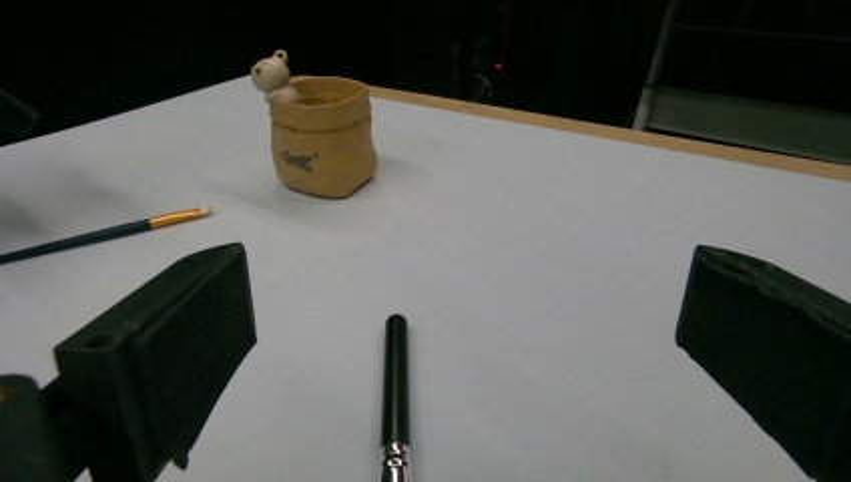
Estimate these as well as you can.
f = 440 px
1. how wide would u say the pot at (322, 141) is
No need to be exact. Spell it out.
seventy-six millimetres
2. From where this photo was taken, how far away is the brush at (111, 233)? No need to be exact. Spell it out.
three hundred ten millimetres
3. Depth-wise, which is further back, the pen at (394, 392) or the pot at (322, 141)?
the pot
